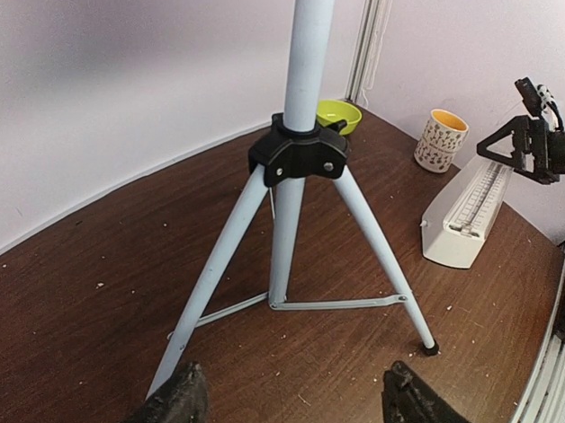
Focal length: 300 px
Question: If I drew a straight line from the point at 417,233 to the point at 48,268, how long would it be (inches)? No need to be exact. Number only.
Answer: 24

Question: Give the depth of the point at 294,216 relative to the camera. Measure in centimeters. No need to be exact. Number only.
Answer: 23

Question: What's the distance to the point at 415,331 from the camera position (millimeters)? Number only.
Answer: 359

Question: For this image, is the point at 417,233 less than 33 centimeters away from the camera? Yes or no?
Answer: no

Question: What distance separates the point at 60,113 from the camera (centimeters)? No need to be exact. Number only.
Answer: 37

